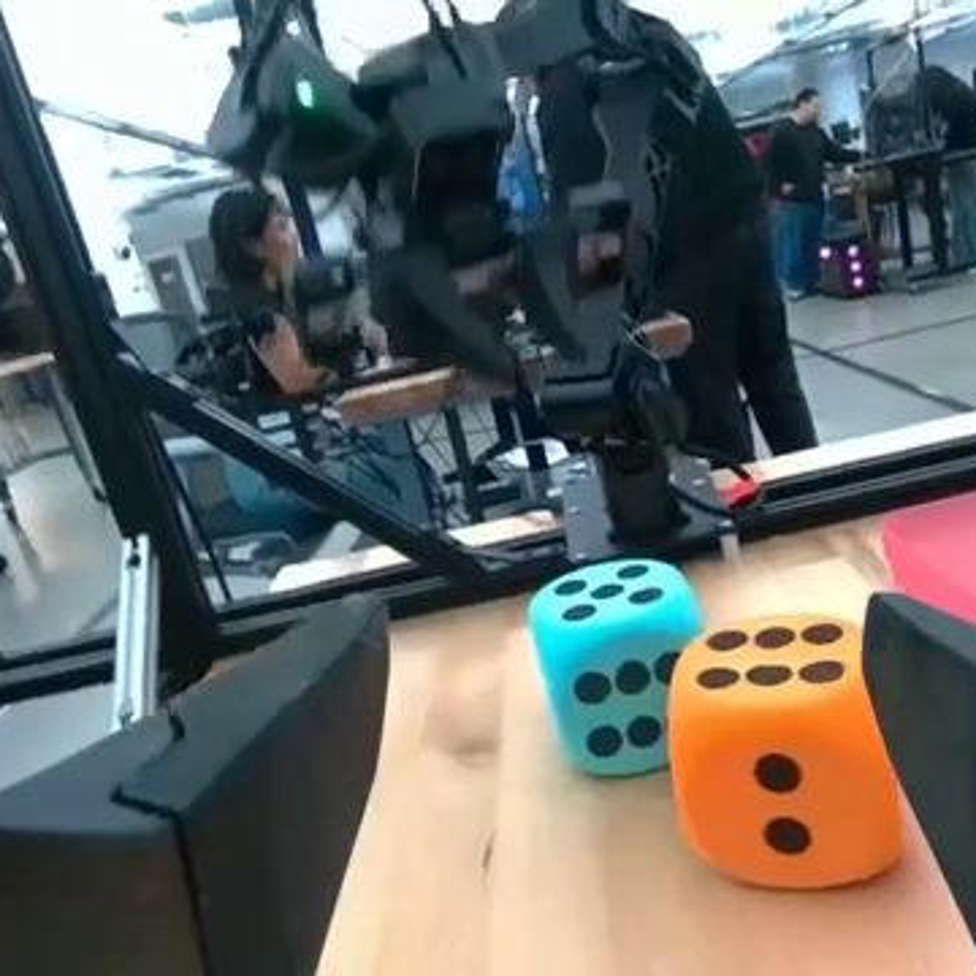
Operator: How much should the end effector move right or left, up or down, and forward or back to get to the orange die?
Robot: Right: 71 millimetres; down: 154 millimetres; forward: 161 millimetres.
